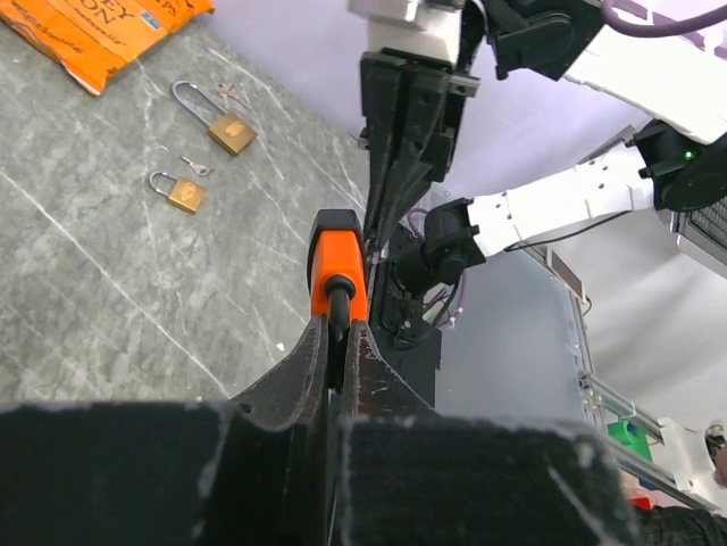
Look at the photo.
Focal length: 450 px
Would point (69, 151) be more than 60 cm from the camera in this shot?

no

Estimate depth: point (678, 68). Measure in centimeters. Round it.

roughly 36 cm

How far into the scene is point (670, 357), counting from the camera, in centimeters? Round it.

roughly 138 cm

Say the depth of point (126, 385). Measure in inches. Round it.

roughly 15 in

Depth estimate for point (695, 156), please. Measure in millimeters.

roughly 428 mm

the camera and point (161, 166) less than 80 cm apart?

yes

